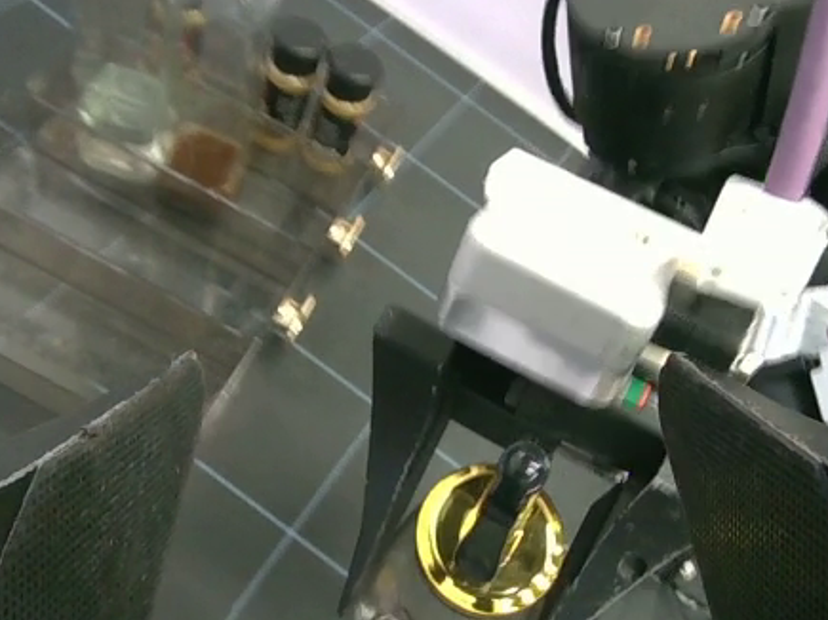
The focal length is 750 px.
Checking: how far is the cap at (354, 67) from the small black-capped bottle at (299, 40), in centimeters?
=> 4.2 centimeters
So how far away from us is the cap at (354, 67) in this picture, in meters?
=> 0.533 meters
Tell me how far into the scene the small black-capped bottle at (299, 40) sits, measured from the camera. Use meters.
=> 0.525 meters
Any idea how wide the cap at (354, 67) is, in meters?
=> 0.040 meters
